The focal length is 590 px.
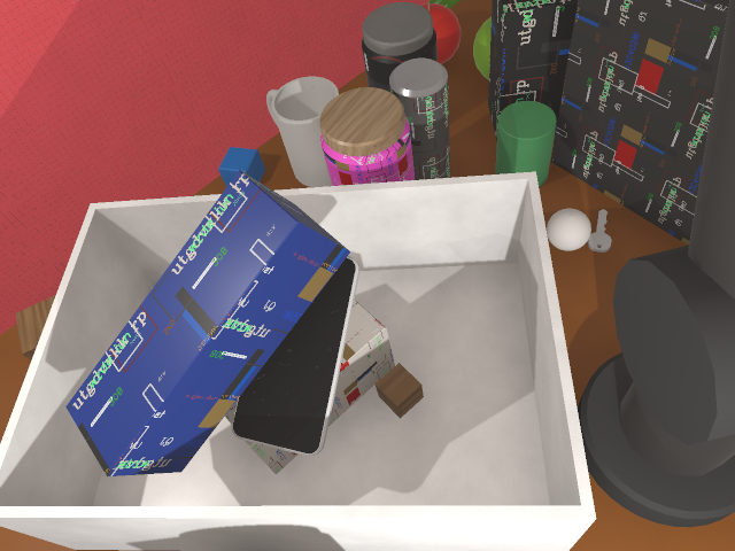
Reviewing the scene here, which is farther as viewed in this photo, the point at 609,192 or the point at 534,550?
the point at 609,192

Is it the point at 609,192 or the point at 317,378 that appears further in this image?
the point at 609,192

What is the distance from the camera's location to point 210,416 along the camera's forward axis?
1.338ft

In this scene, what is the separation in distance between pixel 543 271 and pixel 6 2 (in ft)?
2.179

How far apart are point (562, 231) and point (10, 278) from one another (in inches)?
30.47

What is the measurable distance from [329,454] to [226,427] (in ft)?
0.310

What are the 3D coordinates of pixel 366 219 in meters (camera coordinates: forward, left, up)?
(0.516, 0.001, 0.048)

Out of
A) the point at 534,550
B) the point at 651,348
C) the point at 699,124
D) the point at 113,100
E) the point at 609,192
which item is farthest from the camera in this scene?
the point at 113,100

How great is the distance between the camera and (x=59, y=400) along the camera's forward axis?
45.4cm

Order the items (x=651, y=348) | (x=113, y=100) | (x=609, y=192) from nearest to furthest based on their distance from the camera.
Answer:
(x=651, y=348) < (x=609, y=192) < (x=113, y=100)

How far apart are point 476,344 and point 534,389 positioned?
6.3 centimetres

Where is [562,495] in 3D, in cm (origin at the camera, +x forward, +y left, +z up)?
(39.0, -12.8, -14.4)

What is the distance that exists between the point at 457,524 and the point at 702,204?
0.219 metres

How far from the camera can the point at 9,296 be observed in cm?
88.4

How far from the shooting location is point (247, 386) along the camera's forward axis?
417 mm

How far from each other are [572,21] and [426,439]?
15.43 inches

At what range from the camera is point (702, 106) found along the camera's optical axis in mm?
452

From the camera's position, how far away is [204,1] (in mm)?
837

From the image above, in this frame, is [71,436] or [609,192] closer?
[71,436]

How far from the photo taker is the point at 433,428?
0.487m

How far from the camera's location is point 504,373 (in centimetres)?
50.5

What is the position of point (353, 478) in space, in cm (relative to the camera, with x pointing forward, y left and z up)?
(47.3, 1.1, -16.2)

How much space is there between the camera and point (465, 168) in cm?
64.3
